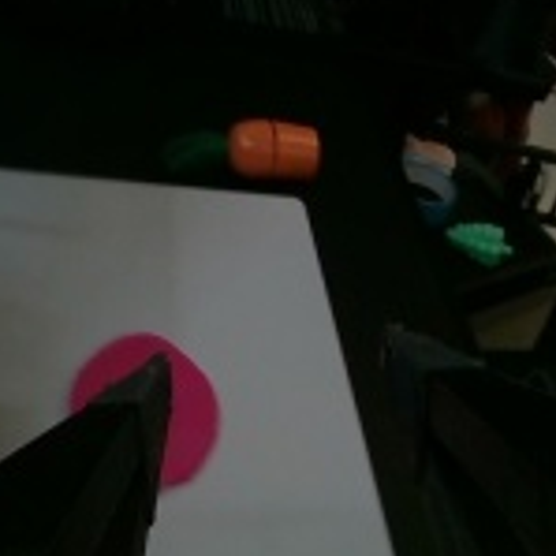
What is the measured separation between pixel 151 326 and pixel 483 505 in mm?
281

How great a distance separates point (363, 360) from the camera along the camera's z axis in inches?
15.60

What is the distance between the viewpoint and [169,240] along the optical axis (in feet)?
1.39

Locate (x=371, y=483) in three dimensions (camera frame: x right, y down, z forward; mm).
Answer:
(54, 89, 336)

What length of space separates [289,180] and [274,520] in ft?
0.84

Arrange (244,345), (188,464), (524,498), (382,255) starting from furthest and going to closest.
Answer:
1. (382,255)
2. (244,345)
3. (188,464)
4. (524,498)

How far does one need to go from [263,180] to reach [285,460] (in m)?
0.22

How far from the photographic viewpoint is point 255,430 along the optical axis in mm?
340

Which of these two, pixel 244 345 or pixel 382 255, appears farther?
pixel 382 255

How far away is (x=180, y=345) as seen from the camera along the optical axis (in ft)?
1.20

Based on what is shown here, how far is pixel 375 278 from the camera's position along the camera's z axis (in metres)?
0.45

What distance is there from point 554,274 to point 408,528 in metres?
0.64

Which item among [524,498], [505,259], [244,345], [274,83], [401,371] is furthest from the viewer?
[505,259]

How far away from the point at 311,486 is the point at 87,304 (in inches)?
6.46

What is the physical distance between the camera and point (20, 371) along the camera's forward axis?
32.8 centimetres

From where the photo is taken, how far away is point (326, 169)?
53.2 cm

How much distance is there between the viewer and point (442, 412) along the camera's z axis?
11.3cm

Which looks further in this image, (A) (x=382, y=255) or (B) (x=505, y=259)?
(B) (x=505, y=259)

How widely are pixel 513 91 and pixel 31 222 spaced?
60.3 cm

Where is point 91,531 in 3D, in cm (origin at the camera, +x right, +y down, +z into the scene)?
(-2.9, 2.9, 8.9)

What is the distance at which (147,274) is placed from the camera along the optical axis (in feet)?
1.30

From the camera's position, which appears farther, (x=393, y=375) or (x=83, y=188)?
(x=83, y=188)

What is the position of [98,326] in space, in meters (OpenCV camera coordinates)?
(-0.111, 0.023, 0.360)
